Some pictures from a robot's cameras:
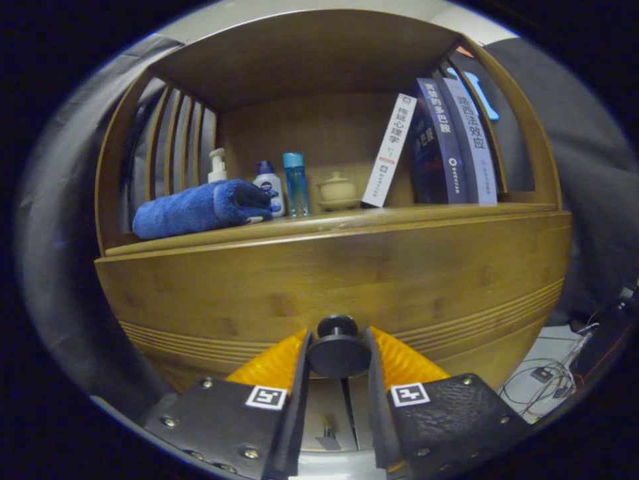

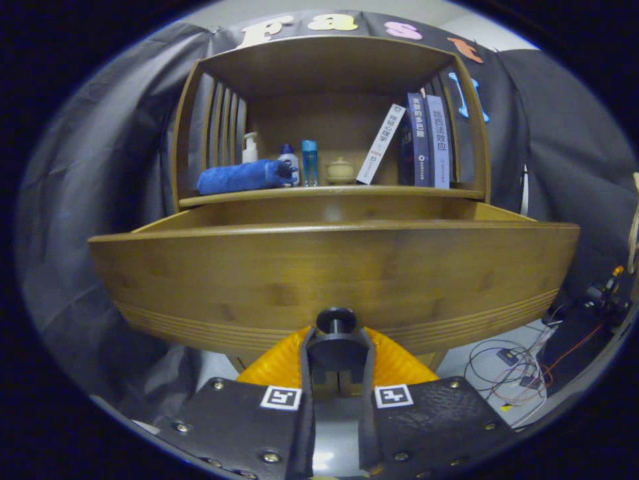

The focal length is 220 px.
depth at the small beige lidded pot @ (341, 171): 20.5 in
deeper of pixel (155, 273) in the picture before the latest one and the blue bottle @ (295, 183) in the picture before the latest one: the blue bottle @ (295, 183) in the picture before the latest one
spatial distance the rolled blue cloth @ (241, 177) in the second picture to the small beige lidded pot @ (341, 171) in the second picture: 10.4 in
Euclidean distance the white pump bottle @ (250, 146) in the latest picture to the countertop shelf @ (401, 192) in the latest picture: 17.0 in
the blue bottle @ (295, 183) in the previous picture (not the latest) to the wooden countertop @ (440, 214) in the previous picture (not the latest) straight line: 12.4 in
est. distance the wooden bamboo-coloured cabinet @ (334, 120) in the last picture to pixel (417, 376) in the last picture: 27.5 in
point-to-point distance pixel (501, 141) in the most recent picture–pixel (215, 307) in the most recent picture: 43.2 in
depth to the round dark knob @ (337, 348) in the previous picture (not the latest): 4.2 in
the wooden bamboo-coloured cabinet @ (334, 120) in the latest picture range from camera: 22.5 in
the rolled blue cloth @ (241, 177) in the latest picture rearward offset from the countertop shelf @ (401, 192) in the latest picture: 1.8 in
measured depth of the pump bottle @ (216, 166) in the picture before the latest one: 15.6 in
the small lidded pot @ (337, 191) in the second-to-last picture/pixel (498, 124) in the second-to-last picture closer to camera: the small lidded pot @ (337, 191) in the second-to-last picture
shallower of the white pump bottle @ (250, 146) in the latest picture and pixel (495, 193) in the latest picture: the white pump bottle @ (250, 146) in the latest picture
